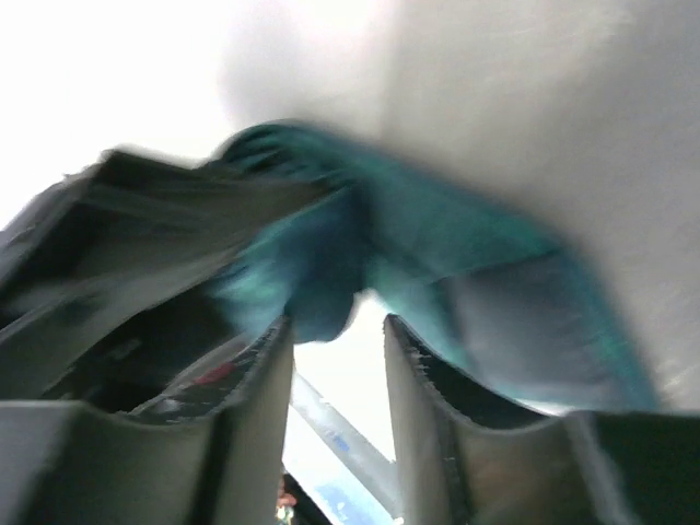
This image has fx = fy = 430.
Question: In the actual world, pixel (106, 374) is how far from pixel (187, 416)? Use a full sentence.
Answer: The vector from pixel (106, 374) to pixel (187, 416) has a length of 11.2 cm.

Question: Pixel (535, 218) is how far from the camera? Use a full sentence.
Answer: The distance between the lens and pixel (535, 218) is 10.7 cm.

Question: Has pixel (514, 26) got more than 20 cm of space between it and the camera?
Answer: No.

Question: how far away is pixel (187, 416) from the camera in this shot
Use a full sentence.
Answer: The distance between the lens and pixel (187, 416) is 6.8 cm.

